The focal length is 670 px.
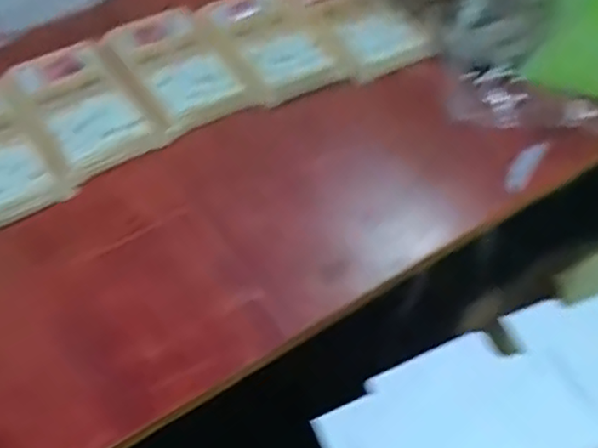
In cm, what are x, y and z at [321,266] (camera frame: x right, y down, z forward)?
(1.5, 2.8, 44.8)

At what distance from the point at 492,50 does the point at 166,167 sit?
0.29m

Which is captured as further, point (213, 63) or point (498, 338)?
point (213, 63)

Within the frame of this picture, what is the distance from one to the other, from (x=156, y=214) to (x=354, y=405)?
7.48 inches

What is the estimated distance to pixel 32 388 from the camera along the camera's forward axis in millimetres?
388

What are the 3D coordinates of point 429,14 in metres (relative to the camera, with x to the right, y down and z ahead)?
(0.115, -0.184, 0.596)

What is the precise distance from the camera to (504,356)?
43.7 cm

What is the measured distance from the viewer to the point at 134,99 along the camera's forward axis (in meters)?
0.54

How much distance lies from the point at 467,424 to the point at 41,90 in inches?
16.11

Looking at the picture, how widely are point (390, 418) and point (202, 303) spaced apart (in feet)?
0.47

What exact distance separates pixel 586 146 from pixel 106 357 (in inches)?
14.76

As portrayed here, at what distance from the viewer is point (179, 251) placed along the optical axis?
459 mm

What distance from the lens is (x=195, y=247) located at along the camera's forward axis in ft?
1.51

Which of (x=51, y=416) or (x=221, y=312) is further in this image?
(x=221, y=312)

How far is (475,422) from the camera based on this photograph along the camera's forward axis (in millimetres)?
436

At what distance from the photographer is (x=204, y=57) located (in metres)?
0.58

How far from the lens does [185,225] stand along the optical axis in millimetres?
474

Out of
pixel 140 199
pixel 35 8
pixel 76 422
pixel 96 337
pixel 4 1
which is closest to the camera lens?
pixel 76 422

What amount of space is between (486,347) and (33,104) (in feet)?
1.27

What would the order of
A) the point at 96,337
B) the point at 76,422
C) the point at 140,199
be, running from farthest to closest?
the point at 140,199 > the point at 96,337 > the point at 76,422

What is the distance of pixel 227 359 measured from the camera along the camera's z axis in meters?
0.41

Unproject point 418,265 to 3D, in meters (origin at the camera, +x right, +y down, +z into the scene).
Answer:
(0.081, 0.028, 0.454)
